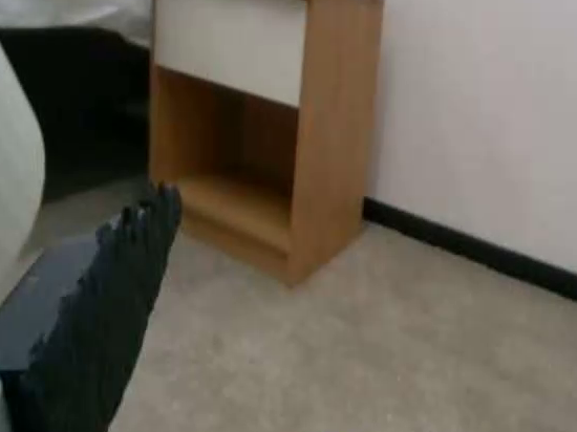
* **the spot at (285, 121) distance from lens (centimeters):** 129.9
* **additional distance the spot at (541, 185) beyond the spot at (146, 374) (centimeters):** 28.4
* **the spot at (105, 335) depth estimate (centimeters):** 9.4
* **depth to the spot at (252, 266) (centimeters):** 106.3
